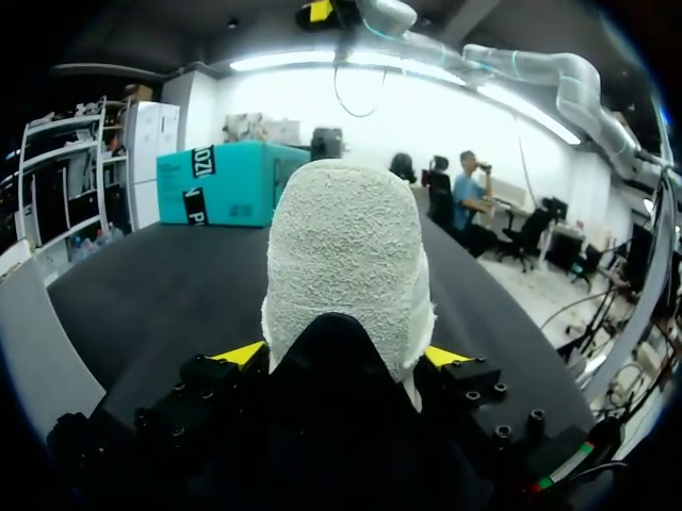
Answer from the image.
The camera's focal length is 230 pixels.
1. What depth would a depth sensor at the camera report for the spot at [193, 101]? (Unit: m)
About 2.18 meters.
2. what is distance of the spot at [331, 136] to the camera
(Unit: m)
About 2.41 meters.
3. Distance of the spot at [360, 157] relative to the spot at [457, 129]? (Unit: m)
About 1.55 meters.
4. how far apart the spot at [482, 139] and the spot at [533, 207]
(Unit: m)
About 1.52 meters.
